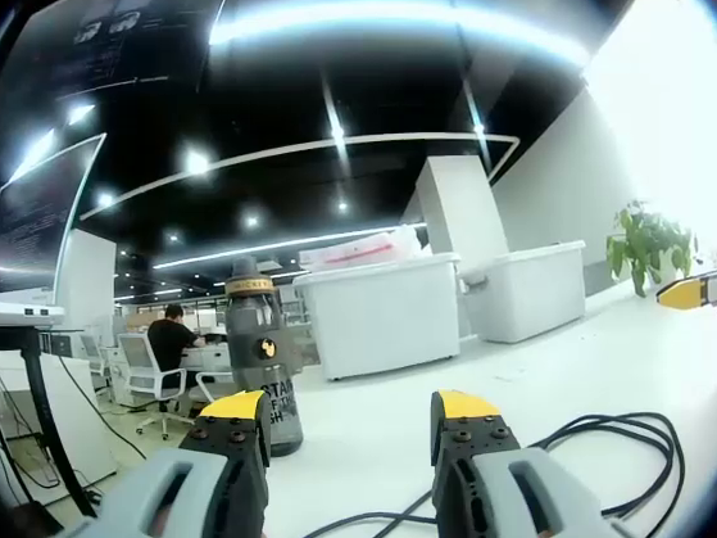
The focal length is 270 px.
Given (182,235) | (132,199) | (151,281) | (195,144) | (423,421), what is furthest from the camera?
(151,281)

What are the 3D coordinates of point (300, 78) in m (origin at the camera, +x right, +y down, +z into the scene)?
(-0.522, -1.741, 2.001)

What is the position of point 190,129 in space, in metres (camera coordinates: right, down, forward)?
(-1.795, -1.491, 2.202)

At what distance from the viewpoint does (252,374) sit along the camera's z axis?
264mm

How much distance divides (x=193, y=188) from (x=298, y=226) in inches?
82.08

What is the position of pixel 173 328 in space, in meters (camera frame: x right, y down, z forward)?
(-1.737, 0.569, 2.081)

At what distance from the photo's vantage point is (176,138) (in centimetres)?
223.2

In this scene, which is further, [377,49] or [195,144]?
[195,144]

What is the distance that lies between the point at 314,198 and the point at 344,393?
388.1 cm

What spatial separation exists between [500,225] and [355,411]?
9.690 feet

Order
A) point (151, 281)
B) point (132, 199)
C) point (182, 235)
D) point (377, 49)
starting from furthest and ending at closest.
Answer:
1. point (151, 281)
2. point (182, 235)
3. point (132, 199)
4. point (377, 49)

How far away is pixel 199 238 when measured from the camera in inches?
171.38

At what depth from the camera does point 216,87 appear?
183.9 centimetres

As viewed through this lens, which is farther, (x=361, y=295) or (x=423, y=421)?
(x=361, y=295)

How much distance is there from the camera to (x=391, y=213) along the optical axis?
195.51 inches

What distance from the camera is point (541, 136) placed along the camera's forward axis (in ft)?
8.08

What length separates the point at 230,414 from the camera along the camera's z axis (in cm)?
8.1

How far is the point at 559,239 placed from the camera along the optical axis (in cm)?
254.5

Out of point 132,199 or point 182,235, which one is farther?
point 182,235

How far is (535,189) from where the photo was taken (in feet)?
9.38

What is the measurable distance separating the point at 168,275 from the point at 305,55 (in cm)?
524.7

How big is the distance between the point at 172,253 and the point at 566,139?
6.59 m

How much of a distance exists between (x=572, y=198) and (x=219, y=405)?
3.31 m
